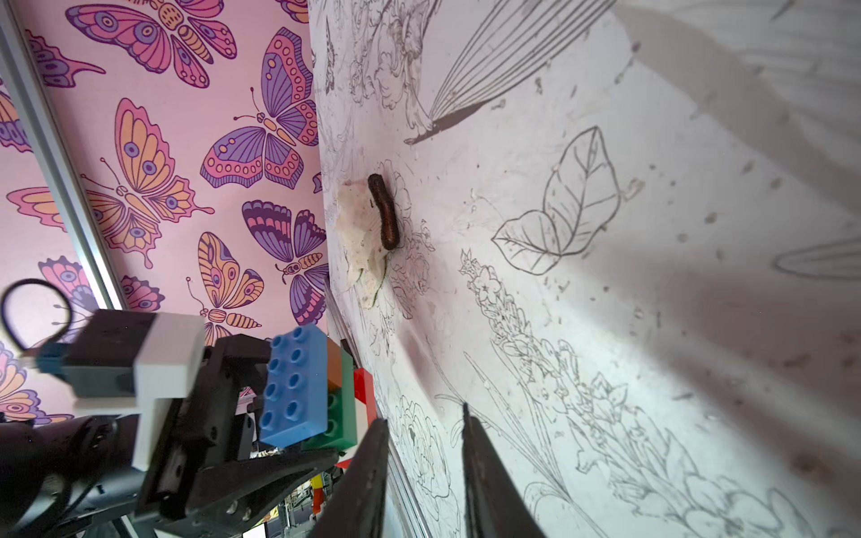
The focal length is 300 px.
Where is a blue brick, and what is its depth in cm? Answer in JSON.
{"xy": [294, 395], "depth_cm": 18.0}
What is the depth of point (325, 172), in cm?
52.8
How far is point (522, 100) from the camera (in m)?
0.123
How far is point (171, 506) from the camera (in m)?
0.171
